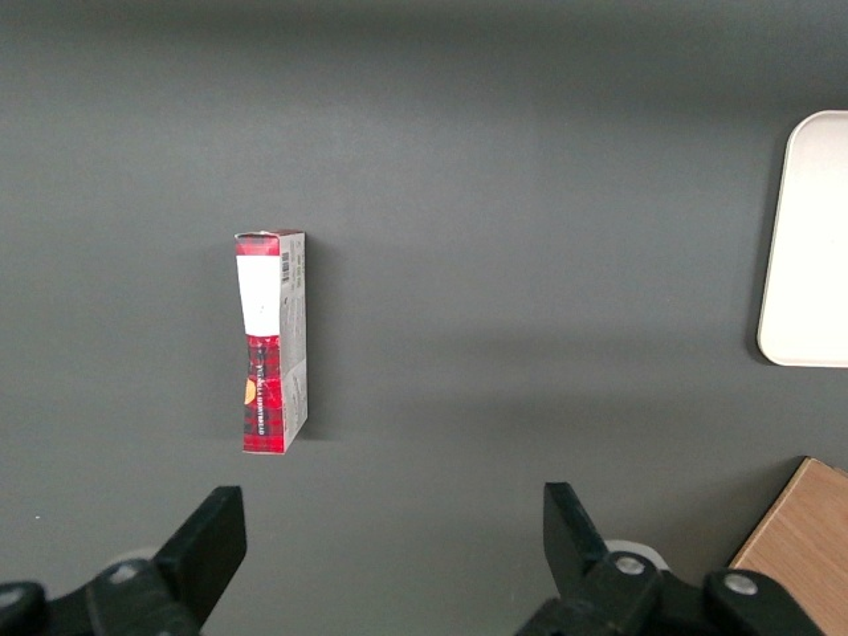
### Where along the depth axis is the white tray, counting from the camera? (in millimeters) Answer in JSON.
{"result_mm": 549}

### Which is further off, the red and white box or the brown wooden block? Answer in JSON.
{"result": "brown wooden block"}

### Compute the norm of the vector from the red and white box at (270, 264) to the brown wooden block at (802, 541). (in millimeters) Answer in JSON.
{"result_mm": 613}

